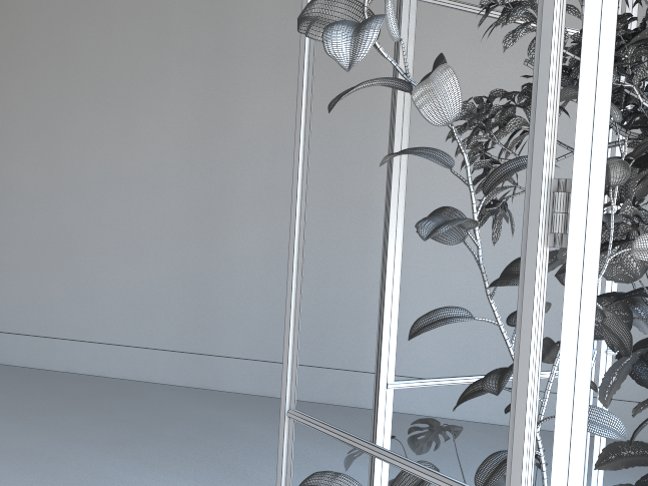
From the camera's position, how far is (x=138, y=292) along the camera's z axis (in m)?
8.32

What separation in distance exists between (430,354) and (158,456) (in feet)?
8.39

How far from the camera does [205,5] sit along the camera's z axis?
806cm

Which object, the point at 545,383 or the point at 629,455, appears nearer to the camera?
the point at 629,455

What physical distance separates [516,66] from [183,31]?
3.02 metres

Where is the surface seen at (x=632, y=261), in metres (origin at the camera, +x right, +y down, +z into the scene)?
(0.79, 0.05, 2.25)

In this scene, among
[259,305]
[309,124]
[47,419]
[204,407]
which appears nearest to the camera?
[309,124]

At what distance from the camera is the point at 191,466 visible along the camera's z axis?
564 centimetres

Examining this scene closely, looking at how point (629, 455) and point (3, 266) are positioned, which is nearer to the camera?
point (629, 455)

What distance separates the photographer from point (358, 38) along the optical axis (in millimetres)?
1332

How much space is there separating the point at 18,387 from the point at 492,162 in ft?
20.8

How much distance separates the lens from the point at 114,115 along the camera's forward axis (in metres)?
8.38

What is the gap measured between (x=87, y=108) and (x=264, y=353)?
112 inches

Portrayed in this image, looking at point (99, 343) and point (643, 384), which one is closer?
point (643, 384)

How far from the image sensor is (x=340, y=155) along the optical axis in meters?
7.65

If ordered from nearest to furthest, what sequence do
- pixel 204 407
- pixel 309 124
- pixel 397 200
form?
1. pixel 309 124
2. pixel 397 200
3. pixel 204 407

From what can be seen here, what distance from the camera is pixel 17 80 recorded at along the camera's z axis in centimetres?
873

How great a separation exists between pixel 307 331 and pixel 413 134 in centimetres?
192

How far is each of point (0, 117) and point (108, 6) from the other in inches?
61.1

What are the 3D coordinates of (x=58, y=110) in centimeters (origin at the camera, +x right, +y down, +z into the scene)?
(-250, -124, 858)

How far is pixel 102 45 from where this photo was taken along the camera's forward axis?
842cm

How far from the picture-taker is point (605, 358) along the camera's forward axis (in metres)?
3.65

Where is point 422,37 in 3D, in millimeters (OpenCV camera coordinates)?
(819, -1707, 7403)
